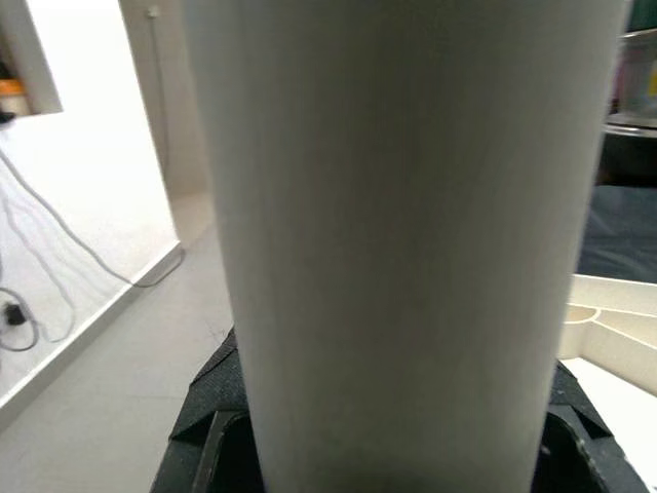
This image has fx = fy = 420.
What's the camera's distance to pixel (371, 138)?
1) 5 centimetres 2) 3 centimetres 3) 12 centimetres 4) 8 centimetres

1

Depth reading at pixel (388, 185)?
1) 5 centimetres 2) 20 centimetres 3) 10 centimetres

1

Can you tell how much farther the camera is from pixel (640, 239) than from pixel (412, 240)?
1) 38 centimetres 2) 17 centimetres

1

